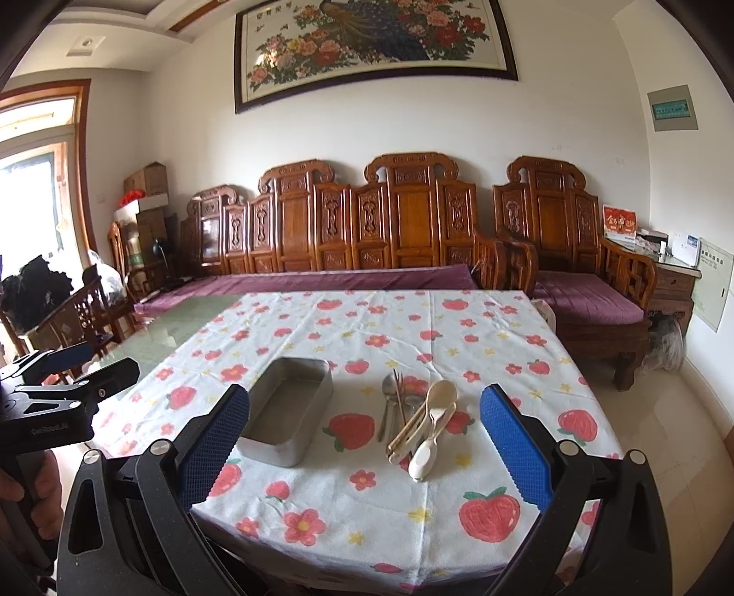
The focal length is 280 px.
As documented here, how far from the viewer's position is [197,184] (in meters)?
1.762

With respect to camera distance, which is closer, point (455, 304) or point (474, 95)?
point (455, 304)

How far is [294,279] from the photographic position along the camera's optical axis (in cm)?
153.4

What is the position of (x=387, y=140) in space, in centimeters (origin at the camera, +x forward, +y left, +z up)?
(144.0, -12.0, 90.3)

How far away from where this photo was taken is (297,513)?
0.273 metres

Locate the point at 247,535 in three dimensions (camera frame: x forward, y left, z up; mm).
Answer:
(237, 151, -295)

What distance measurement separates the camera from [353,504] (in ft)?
0.942

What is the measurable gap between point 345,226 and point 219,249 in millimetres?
939

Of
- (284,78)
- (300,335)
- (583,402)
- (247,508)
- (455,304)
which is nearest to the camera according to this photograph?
(247,508)

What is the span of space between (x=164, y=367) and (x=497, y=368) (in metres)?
0.806

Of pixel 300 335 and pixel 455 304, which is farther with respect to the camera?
pixel 455 304

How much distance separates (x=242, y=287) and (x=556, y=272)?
1.725 meters

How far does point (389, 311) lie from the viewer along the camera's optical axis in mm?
801

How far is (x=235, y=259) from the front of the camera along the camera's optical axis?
5.814 feet

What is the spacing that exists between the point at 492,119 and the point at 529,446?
172.2 centimetres

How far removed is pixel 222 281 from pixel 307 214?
699 mm

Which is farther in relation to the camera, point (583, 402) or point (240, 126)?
point (240, 126)

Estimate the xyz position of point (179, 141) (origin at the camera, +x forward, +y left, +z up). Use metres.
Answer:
(1.650, 1.495, 1.273)

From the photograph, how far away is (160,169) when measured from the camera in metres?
1.698

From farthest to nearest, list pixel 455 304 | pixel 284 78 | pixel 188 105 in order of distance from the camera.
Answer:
pixel 188 105 → pixel 284 78 → pixel 455 304

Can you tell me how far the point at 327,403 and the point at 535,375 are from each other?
403mm

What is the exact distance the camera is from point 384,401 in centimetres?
47.0

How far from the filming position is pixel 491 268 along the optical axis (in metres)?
1.036
